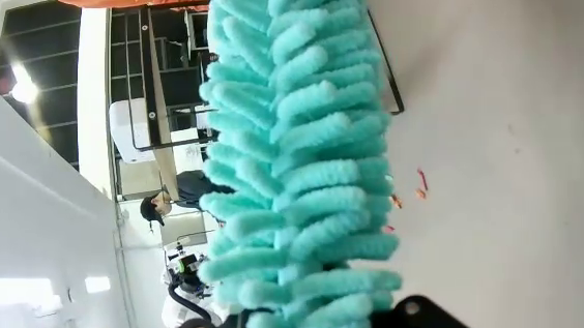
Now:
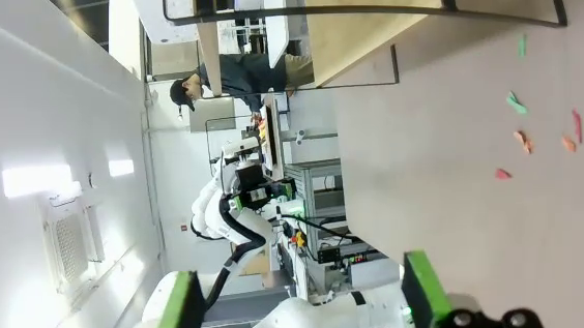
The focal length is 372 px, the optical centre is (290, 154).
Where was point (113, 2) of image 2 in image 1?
[80, 124]
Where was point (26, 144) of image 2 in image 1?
[7, 256]
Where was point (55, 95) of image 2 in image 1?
[32, 212]
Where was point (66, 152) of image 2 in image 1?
[45, 267]
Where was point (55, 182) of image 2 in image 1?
[36, 294]
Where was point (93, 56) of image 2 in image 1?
[66, 175]
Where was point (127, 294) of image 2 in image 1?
out of view
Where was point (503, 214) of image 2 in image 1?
[396, 260]
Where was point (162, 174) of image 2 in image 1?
[138, 291]
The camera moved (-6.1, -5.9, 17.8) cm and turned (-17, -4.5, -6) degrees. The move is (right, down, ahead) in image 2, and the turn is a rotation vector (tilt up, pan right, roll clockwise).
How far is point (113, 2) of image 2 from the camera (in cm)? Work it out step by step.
Match in image 1: (80, 124)
Lens distortion: too large to triangulate
Estimated depth ≈ 506.8 cm
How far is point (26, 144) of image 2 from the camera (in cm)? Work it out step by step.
Match in image 1: (7, 256)
Lens distortion: too large to triangulate
Estimated depth ≈ 229.7 cm
